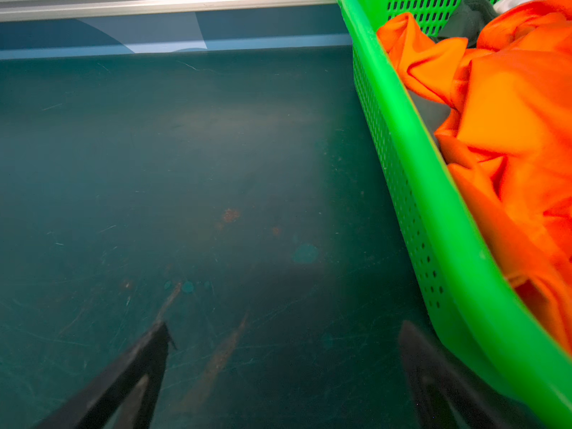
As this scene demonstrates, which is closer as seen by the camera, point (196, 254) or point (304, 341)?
point (304, 341)

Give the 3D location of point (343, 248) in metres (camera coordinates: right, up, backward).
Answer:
(0.043, -0.023, -0.183)

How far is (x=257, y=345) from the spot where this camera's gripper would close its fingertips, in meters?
0.062

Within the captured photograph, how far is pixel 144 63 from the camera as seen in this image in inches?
13.63

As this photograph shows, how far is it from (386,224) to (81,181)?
10.95 inches

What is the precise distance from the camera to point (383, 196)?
20.8cm

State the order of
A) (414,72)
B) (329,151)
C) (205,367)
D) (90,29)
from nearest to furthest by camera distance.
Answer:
(205,367), (414,72), (329,151), (90,29)

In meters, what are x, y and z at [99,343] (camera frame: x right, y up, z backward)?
(-0.117, -0.075, -0.151)

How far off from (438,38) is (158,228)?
1.166 feet

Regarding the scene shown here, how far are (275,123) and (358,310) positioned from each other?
0.636 ft

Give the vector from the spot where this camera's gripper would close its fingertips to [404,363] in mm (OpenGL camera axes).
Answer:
(49, -8, 0)

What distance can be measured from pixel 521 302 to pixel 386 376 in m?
0.093

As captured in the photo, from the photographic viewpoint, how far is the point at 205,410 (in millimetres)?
134

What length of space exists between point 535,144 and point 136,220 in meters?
0.276

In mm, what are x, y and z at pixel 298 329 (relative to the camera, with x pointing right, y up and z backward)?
(8, -67, -155)

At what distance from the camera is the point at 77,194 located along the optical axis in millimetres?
215

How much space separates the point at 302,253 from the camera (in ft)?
0.594

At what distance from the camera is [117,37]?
0.347 metres

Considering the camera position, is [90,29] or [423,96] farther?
[90,29]

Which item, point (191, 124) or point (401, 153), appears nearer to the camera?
point (401, 153)

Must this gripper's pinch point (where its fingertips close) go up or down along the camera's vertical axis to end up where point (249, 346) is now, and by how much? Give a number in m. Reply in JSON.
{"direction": "down", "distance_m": 0.030}

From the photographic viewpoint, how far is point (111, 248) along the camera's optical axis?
0.609ft

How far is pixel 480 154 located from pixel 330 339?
138mm

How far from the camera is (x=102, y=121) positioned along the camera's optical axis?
27.1 centimetres

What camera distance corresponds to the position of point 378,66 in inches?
5.74

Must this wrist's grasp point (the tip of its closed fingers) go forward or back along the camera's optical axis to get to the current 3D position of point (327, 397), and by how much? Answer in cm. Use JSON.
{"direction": "forward", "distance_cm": 4.0}

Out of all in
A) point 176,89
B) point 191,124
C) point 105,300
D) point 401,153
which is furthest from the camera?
point 176,89
